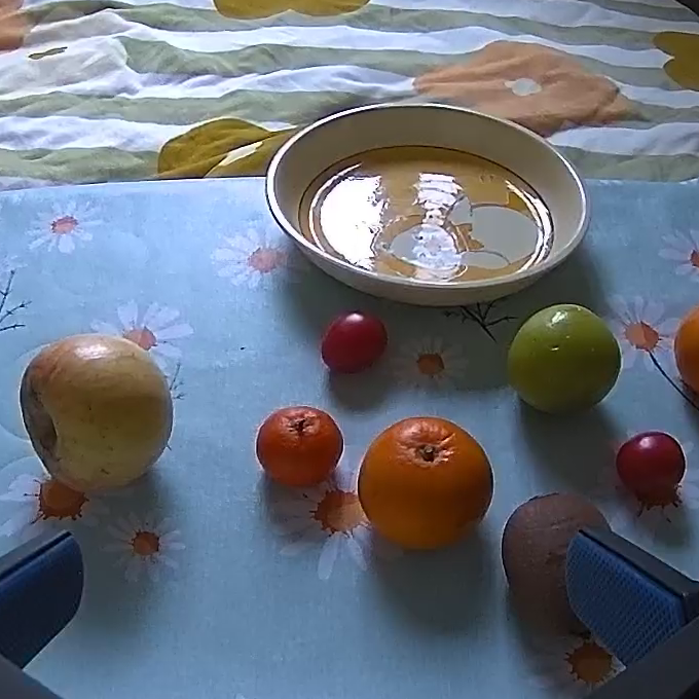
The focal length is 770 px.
The real-world distance between the big orange seen at (425,473) and the large yellow-russet apple seen at (93,394) is approximately 14.0cm.
A grasp on the big orange seen at (425,473) requires a jaw opening of about 5.5cm.
By my estimate, the big orange seen at (425,473) is 30.4cm from the camera.
